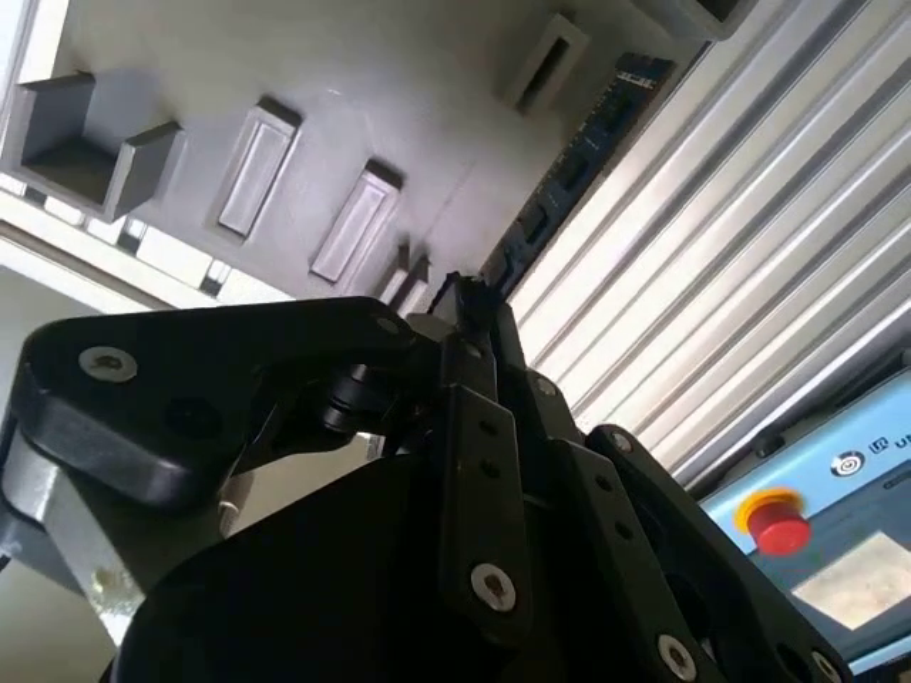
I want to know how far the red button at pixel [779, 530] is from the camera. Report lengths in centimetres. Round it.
Depth: 30cm.

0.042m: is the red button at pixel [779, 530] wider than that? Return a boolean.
False

